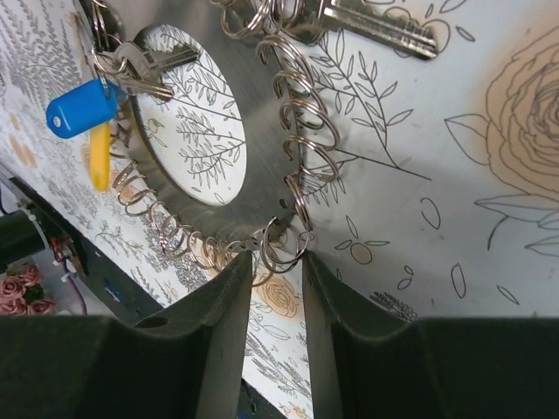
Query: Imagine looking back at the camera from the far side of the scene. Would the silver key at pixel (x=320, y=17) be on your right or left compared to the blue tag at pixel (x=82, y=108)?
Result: left
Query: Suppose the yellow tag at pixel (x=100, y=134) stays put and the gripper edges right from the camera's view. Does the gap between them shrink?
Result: no
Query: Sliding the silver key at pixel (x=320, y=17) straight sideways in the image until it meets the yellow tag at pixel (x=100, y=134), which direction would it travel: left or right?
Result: left
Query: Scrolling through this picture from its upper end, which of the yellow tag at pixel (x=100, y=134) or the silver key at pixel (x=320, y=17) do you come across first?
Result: the silver key
